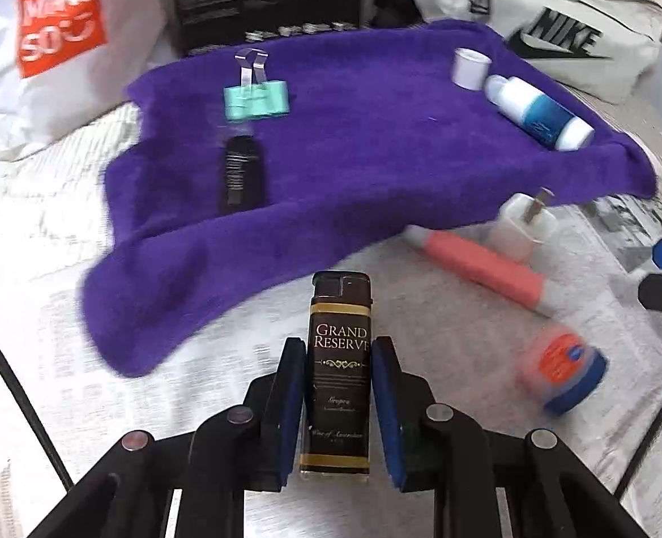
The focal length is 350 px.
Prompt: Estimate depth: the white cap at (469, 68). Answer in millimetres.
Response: That's 251 mm.

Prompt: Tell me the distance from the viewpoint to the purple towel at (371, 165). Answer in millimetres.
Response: It's 203 mm away.

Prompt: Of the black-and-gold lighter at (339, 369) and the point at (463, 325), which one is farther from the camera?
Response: The more distant is the point at (463, 325).

